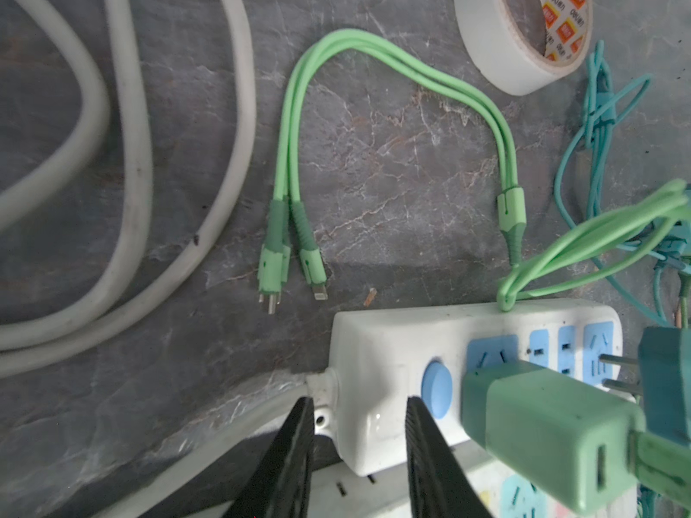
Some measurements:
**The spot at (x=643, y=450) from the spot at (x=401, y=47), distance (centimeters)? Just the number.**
17.3

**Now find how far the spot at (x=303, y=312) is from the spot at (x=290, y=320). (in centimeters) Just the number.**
0.6

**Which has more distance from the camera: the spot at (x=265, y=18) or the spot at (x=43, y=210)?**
spot at (x=265, y=18)

